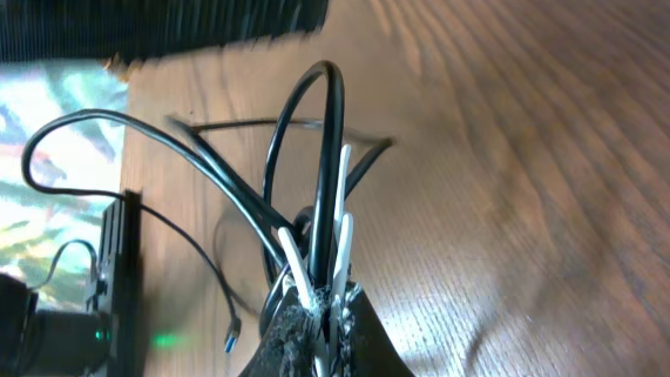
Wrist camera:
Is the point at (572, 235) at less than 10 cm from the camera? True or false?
false
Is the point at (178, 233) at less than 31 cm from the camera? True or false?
false
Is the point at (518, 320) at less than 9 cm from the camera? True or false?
false
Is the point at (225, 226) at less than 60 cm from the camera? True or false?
true
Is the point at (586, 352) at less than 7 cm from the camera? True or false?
false
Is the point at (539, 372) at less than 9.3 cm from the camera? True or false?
false
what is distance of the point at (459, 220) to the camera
roughly 23.1 cm
